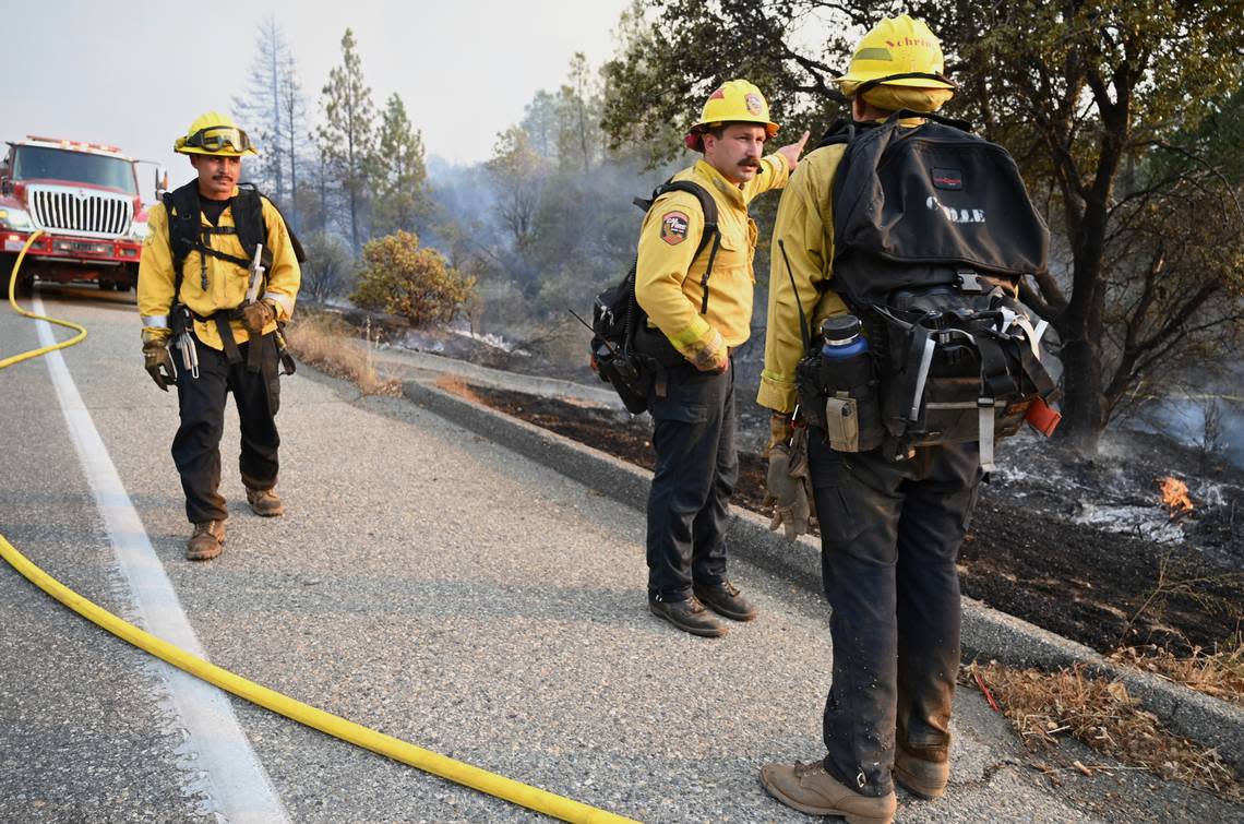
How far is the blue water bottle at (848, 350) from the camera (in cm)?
233.6
